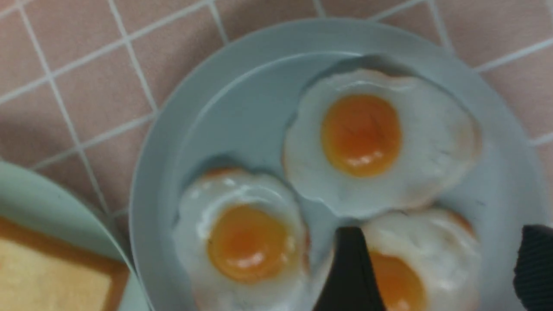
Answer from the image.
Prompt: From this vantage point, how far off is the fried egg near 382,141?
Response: Around 17.8 cm.

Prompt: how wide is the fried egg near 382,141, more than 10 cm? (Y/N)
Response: N

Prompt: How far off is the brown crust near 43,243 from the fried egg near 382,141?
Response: The distance is about 18.0 cm.

